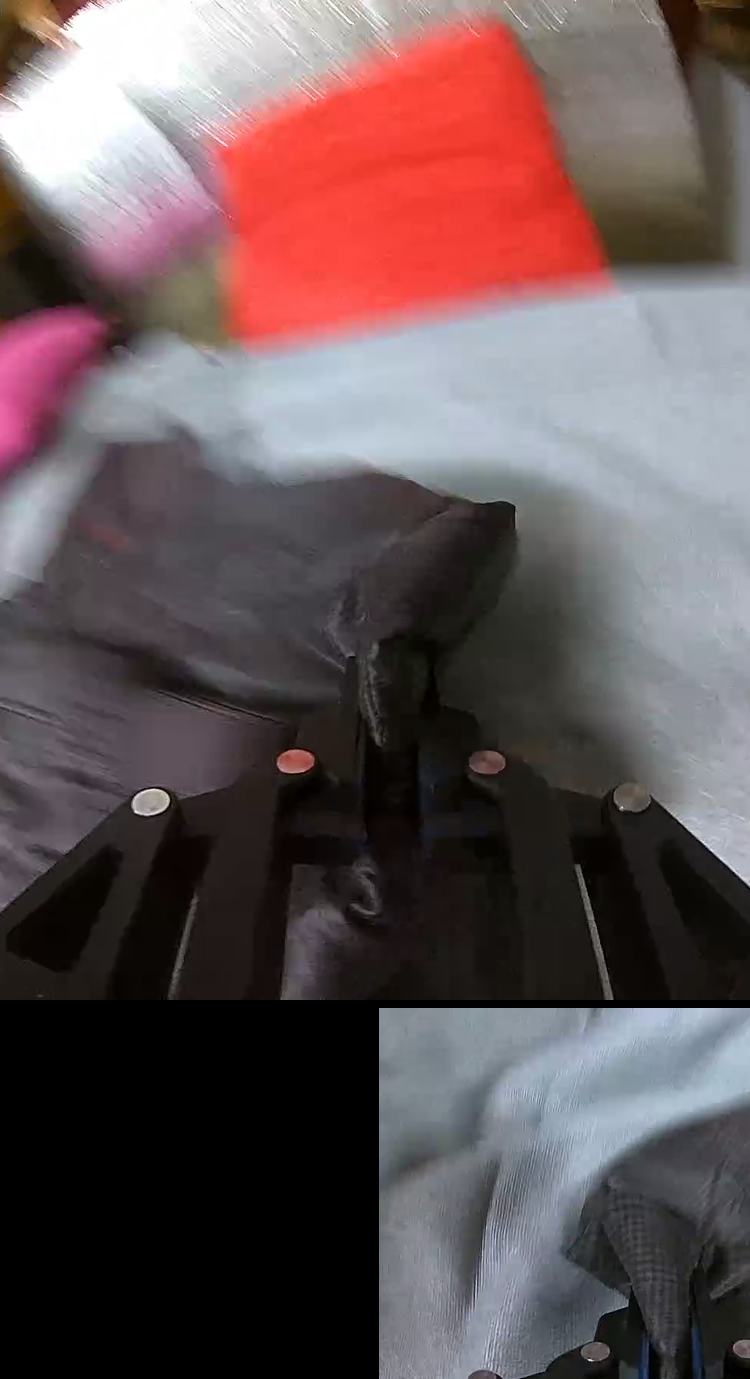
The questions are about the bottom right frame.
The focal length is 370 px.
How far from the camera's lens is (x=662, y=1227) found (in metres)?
0.11

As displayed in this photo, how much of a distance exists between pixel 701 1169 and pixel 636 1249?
4.8 centimetres

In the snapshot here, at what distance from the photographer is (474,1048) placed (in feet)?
0.68

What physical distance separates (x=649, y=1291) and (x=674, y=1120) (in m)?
0.09

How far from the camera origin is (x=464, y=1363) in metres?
0.12

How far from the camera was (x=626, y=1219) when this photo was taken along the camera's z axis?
0.12 metres

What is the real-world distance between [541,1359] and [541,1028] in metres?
0.18

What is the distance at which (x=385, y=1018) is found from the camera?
19.8 cm

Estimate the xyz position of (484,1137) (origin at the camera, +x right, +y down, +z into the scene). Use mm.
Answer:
(-41, -27, 178)

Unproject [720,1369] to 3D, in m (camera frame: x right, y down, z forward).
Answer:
(0.035, 0.043, 0.074)

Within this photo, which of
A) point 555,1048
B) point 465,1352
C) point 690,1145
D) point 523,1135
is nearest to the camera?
point 465,1352

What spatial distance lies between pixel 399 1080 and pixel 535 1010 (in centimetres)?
9.9

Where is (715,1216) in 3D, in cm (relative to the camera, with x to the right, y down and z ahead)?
(5.1, 0.8, 11.7)

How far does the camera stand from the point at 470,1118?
0.19 m

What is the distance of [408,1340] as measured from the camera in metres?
0.13

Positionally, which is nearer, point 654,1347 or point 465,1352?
point 654,1347

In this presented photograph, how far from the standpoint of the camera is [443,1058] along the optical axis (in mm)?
212

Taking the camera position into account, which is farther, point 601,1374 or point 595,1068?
point 595,1068

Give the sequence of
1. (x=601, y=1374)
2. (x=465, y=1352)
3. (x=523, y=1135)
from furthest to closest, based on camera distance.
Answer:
(x=523, y=1135)
(x=465, y=1352)
(x=601, y=1374)

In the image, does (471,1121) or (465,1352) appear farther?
(471,1121)

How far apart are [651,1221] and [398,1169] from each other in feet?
0.45

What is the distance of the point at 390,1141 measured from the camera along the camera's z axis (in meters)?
0.19

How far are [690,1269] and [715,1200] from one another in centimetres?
3.2
